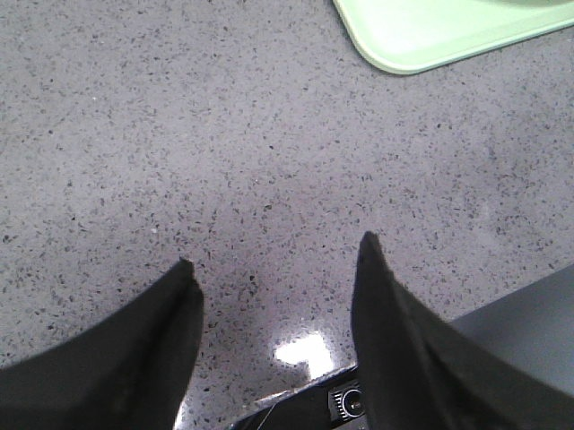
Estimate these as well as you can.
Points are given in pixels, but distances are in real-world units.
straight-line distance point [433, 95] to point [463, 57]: 3.6cm.
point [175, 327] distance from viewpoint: 9.6cm.
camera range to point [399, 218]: 26.4cm.
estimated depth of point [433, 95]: 29.3cm.
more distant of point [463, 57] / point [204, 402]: Point [463, 57].
